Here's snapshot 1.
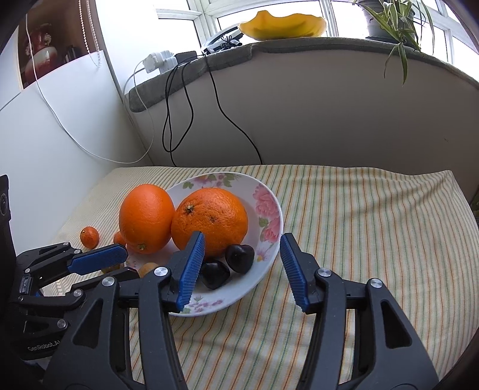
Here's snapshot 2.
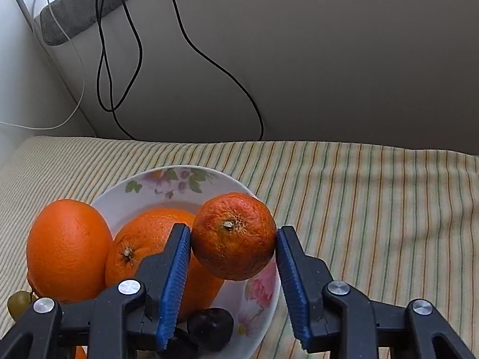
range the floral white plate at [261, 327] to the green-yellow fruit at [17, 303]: 20.7 centimetres.
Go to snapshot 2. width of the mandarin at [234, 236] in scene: 3.7 centimetres.
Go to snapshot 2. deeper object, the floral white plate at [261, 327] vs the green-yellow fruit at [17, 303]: The green-yellow fruit.
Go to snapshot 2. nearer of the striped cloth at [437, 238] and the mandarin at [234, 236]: The mandarin.
